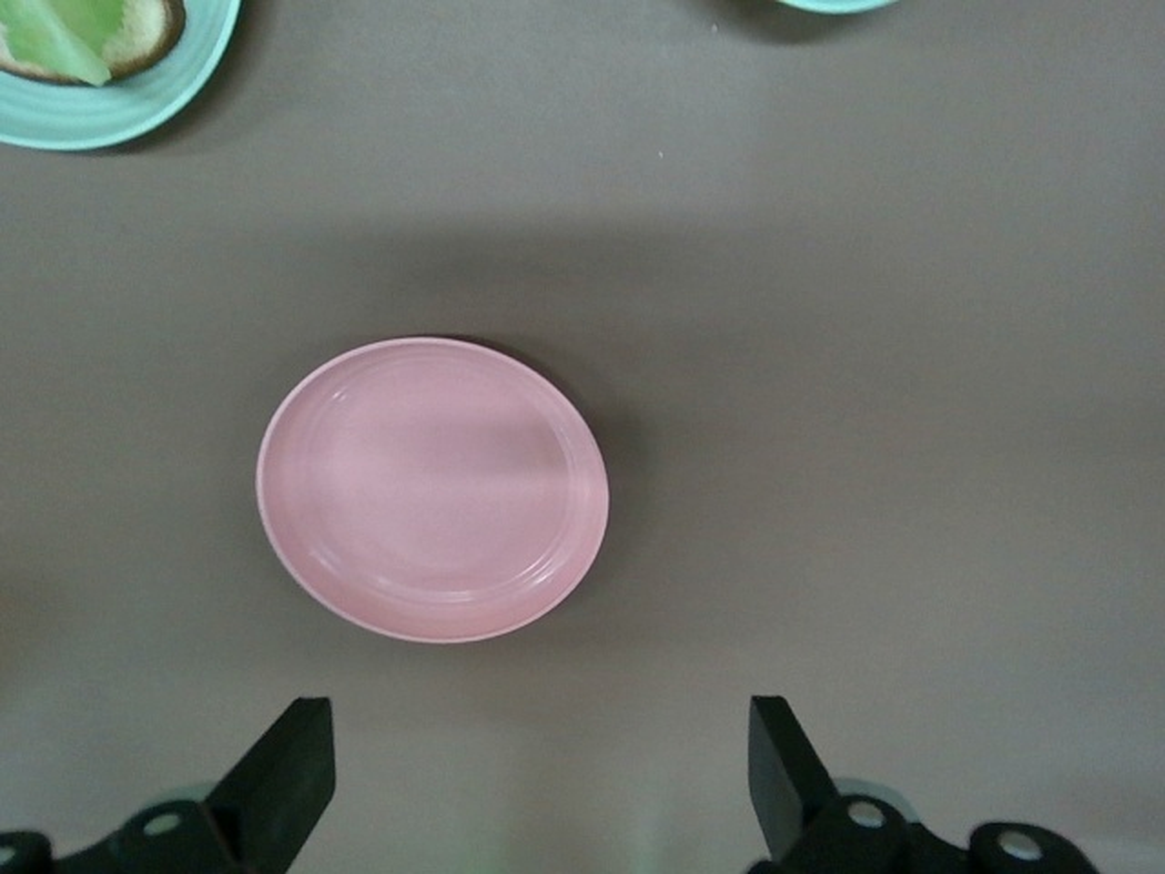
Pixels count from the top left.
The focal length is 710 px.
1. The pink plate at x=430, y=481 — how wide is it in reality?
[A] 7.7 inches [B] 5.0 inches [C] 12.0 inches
A
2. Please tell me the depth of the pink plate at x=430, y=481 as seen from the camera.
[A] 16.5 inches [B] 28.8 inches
A
